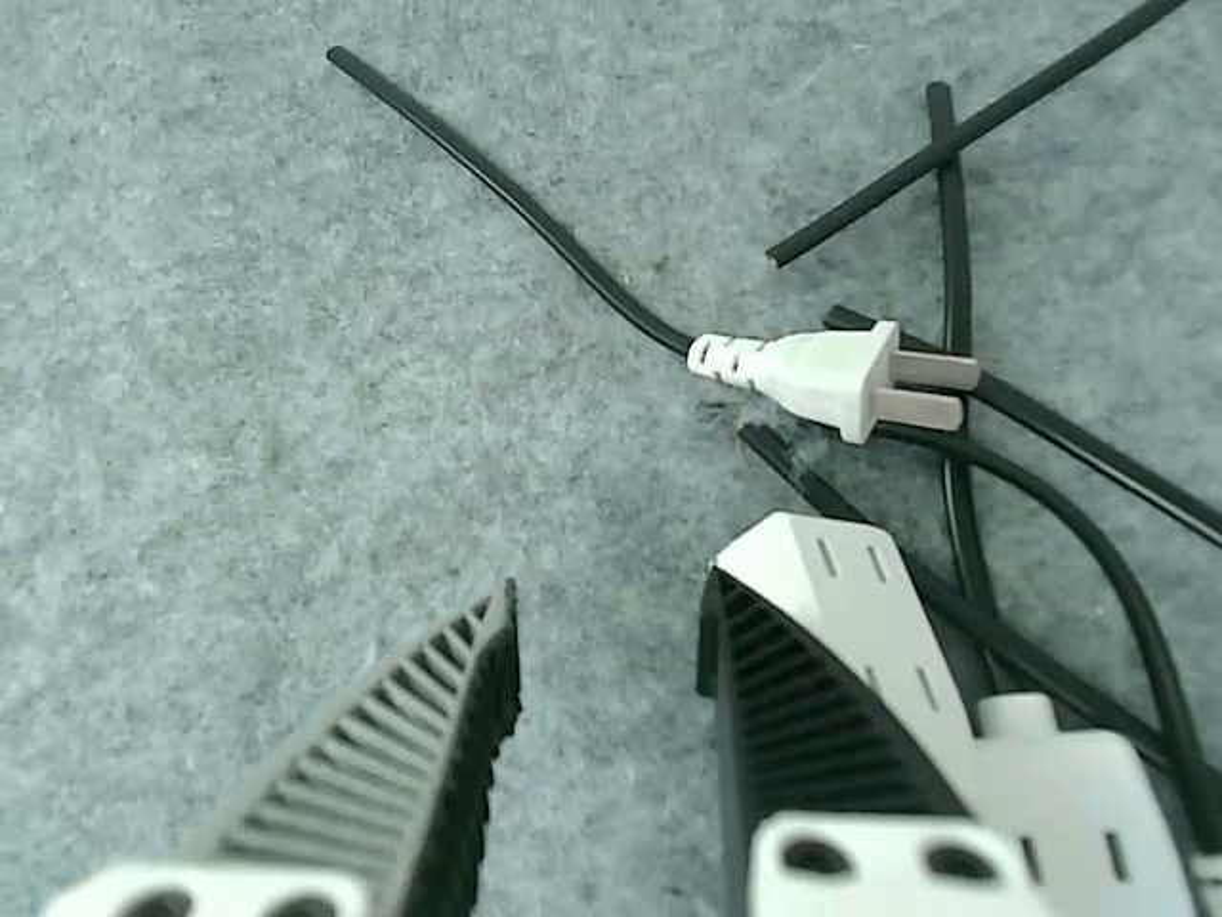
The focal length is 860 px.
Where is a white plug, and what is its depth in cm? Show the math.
Location: (829, 377)
Endpoints: (830, 333), (838, 430)
Apparent span = sqrt((838 - 830)^2 + (430 - 333)^2) = 97 px
Real span: about 1.9 cm
Distance from the camera = focal length * real span / apparent span = 860 * 1.9 / 97 = 16.8 cm
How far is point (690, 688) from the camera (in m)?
0.16
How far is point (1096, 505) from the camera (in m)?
0.16
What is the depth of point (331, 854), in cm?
8.0
